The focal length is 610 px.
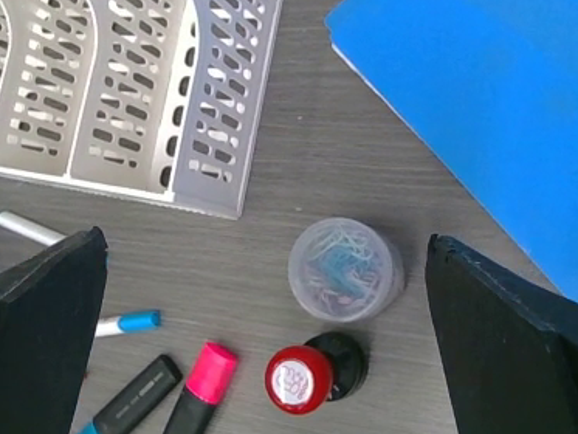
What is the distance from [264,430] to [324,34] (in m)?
0.272

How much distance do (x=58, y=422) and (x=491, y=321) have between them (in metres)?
0.085

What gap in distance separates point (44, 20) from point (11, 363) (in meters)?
0.404

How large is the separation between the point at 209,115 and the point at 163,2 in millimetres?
101

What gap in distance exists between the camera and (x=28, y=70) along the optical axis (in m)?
0.436

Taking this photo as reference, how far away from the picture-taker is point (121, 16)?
0.427 m

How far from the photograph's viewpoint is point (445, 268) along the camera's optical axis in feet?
0.448

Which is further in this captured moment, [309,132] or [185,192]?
[309,132]

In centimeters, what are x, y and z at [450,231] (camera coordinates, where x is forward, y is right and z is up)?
(37.6, 9.8, -0.9)

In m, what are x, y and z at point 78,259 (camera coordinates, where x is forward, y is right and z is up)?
(0.131, -0.046, -0.009)

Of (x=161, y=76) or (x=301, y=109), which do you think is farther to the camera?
(x=161, y=76)

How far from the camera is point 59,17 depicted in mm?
452

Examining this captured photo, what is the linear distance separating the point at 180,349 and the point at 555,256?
0.840 ft

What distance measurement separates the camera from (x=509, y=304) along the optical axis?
10.0cm

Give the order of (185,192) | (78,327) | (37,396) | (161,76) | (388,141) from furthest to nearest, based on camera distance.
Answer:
(161,76) > (388,141) > (185,192) > (78,327) > (37,396)

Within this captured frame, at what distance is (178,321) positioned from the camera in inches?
17.40

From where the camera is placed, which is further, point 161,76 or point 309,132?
point 161,76

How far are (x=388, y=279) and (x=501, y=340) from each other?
237 millimetres

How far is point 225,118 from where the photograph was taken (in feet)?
1.361

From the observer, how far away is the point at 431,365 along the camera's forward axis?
37.2cm

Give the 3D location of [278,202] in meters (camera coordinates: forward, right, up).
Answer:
(0.422, -0.008, 0.011)

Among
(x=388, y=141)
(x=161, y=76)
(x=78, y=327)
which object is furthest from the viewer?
(x=161, y=76)

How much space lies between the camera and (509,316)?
100mm
